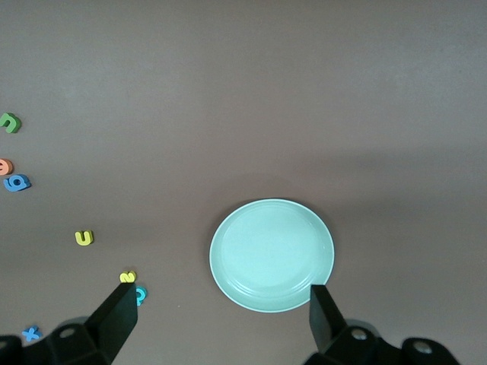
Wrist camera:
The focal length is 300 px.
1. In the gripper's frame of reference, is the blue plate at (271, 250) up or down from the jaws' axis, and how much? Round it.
down: 9 cm
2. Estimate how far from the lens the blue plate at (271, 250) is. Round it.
around 49 cm
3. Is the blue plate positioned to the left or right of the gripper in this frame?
right
